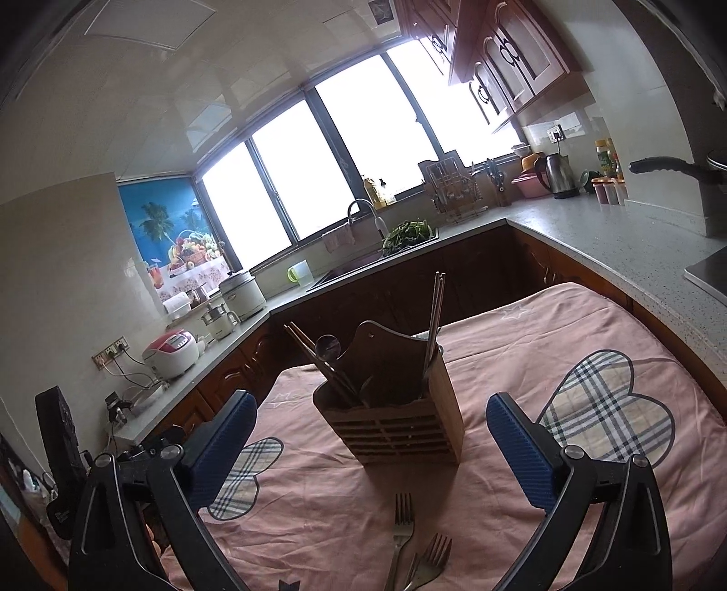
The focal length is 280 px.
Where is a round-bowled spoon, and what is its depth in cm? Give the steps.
Position in the image: (327, 348)
Edge pixels: (317, 339), (339, 356)
Apparent size = sqrt((339 - 317)^2 + (356 - 339)^2) = 28 px
Physical size: about 3.6 cm
Distance = focal length * physical size / apparent size = 280 * 3.6 / 28 = 36.0 cm
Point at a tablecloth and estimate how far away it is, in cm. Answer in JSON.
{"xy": [522, 345], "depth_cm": 42.3}
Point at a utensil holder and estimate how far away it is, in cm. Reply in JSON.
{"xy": [395, 418], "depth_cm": 28.2}
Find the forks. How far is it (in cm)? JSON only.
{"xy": [409, 536], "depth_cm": 22.3}
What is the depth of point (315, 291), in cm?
151.4
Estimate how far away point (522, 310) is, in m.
0.515
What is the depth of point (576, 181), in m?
0.984
